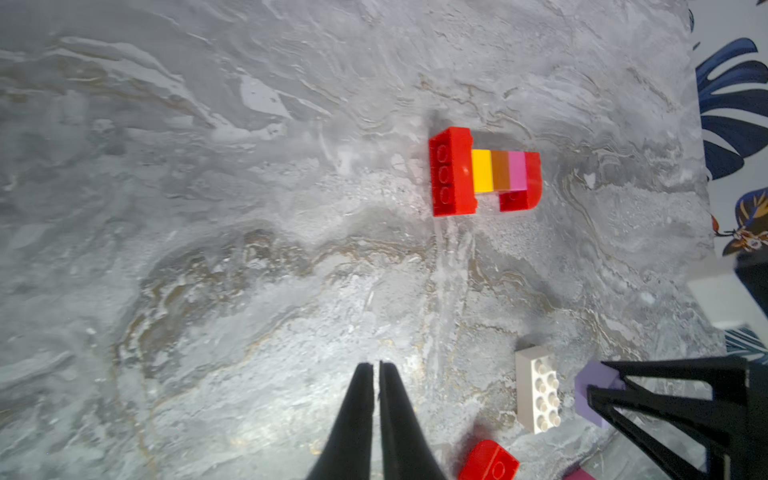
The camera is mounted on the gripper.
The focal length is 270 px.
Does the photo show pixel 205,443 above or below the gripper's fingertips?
Below.
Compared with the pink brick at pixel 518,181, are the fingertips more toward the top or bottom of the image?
Bottom.
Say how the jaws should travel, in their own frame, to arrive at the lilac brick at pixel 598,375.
18.7cm right; 12.0cm down; 8.7cm forward.
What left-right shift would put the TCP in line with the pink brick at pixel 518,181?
12.0cm right.
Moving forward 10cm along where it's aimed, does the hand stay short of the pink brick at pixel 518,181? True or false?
True.
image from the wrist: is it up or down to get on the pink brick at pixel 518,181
Up.
